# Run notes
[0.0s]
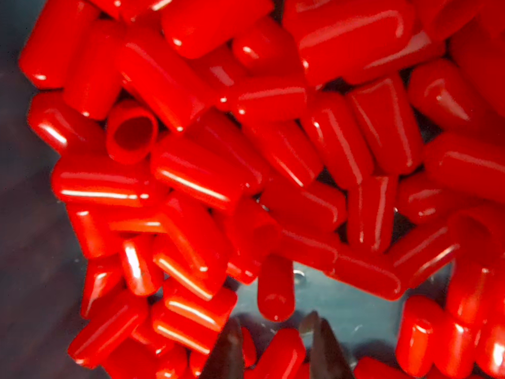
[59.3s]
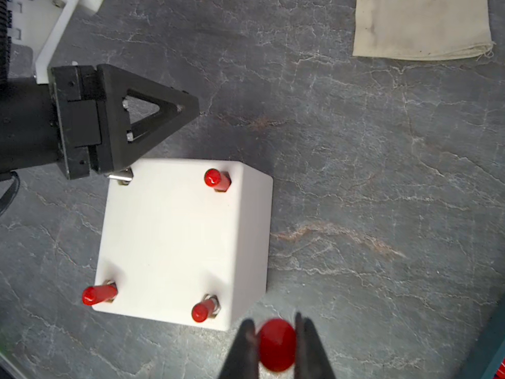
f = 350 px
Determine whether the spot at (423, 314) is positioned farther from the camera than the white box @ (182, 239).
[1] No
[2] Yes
2
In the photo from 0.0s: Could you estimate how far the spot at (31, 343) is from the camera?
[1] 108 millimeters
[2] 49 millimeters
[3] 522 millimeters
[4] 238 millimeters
1
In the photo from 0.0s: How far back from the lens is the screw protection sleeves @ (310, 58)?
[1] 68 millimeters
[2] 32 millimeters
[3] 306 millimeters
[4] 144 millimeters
1
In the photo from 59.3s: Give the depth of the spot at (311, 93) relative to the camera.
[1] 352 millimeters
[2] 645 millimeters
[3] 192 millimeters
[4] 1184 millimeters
1
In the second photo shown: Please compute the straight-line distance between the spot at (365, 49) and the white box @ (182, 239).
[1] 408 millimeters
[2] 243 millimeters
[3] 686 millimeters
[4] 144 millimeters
2
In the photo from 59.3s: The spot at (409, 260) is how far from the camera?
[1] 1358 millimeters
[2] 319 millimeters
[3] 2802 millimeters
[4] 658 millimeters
2
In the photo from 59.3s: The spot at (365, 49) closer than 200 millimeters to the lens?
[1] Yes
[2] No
2
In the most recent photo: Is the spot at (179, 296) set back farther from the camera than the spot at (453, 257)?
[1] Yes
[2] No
2
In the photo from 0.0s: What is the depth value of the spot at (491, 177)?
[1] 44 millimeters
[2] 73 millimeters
2
